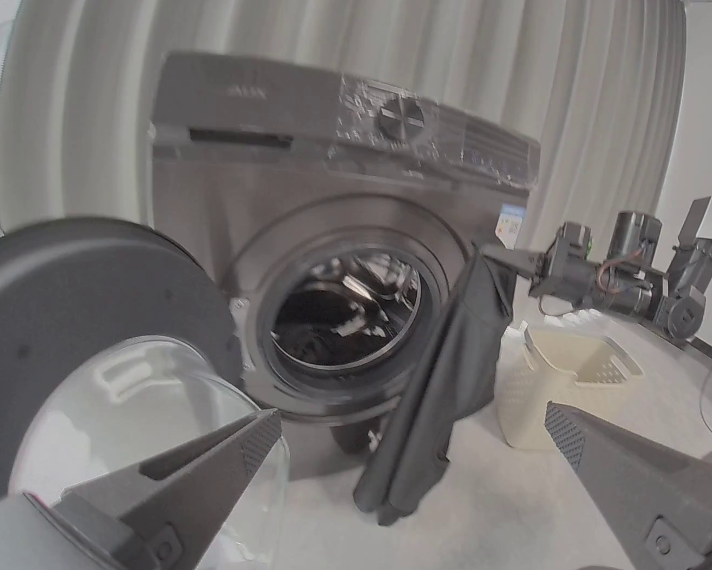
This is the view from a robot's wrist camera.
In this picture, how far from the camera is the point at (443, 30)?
~61.1 cm
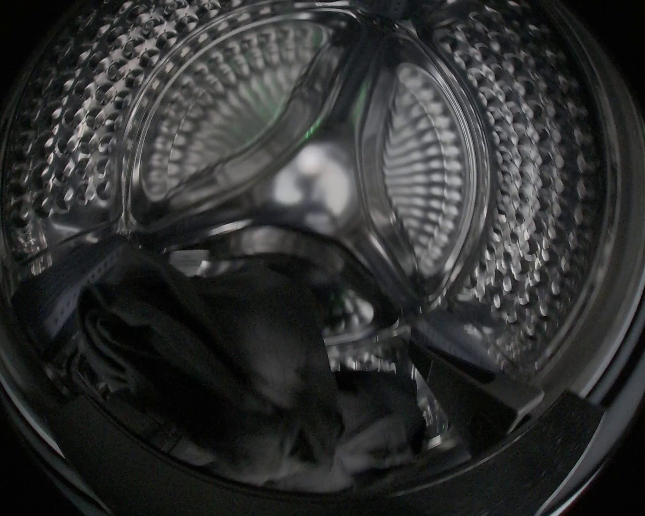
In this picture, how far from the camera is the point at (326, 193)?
~15.8 cm
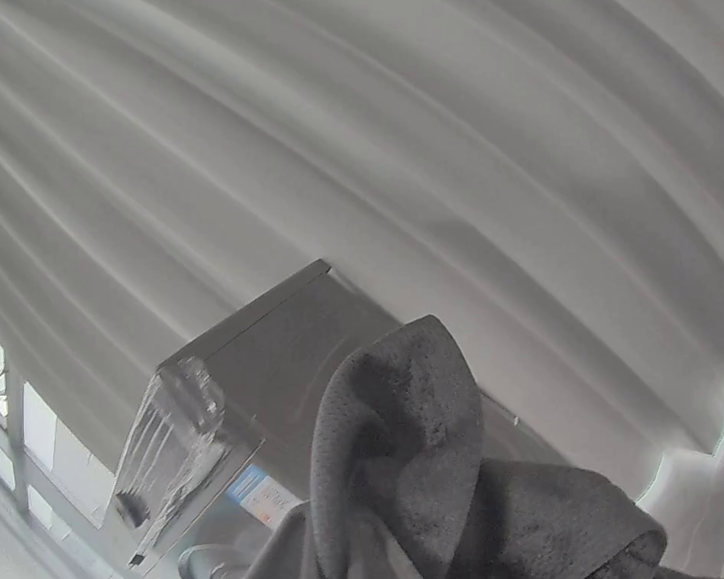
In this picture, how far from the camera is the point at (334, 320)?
~57.6 cm
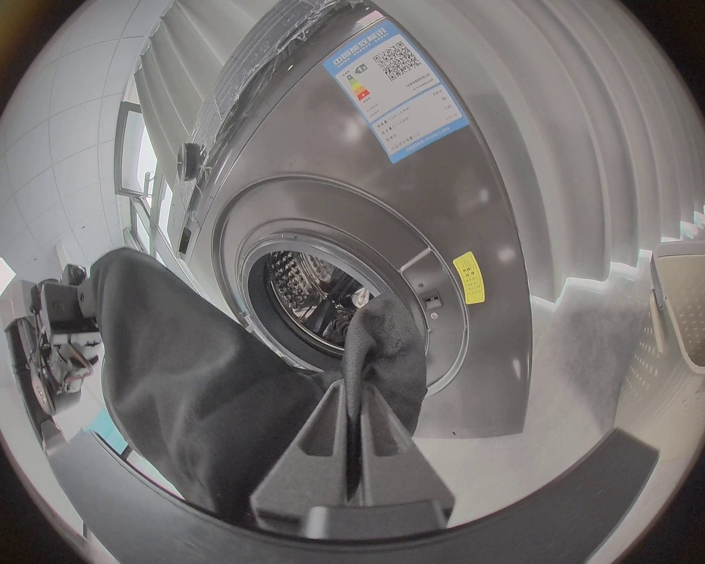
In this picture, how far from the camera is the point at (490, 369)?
~20.7 cm
